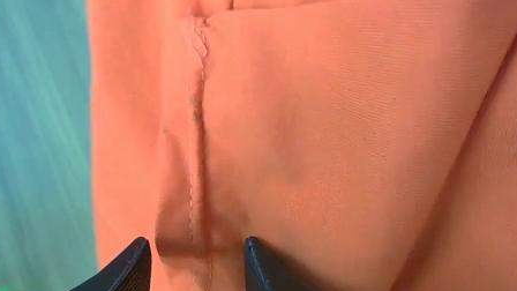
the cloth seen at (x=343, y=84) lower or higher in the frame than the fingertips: Higher
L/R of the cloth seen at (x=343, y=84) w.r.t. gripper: Right
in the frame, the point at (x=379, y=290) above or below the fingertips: Below
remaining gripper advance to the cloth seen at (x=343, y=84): 1 cm
